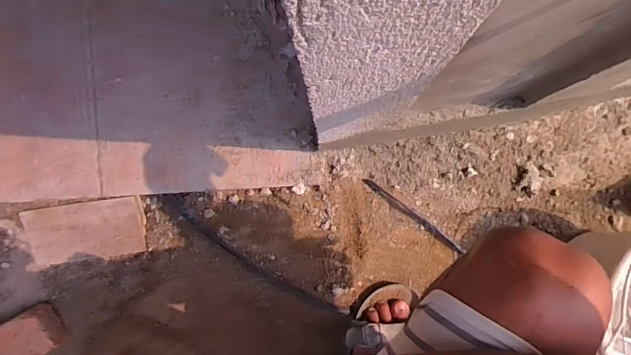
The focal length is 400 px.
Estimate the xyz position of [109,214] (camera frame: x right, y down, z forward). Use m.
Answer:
(-0.337, 0.060, 0.656)

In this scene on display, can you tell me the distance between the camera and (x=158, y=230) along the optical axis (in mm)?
672

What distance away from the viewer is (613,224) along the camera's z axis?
66.5cm

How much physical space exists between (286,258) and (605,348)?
44.1cm

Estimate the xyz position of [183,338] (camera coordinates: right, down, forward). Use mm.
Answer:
(-217, 263, 658)

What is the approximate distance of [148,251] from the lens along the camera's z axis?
0.67 metres

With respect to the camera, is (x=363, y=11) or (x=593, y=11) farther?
(x=593, y=11)

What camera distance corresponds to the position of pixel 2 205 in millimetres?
641

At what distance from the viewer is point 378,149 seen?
64.8 cm

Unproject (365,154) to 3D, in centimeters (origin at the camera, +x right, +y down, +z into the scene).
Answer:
(8.1, -3.8, 64.7)

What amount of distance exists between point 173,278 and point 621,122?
2.536ft

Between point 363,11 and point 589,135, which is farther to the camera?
point 589,135

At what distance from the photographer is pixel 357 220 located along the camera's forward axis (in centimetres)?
65.6

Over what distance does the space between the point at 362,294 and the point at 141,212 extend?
0.39m

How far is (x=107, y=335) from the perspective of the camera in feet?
2.24

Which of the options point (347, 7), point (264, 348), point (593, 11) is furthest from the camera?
point (264, 348)

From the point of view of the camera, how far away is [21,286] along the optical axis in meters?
0.71

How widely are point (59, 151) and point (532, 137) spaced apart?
0.76 meters

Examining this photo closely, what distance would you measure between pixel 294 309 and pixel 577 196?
505mm

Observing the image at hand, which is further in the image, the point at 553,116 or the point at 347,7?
the point at 553,116

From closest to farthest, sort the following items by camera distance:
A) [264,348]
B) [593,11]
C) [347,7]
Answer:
[347,7] → [593,11] → [264,348]

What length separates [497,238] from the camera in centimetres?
33.3

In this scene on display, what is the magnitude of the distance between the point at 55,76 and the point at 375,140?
1.971ft
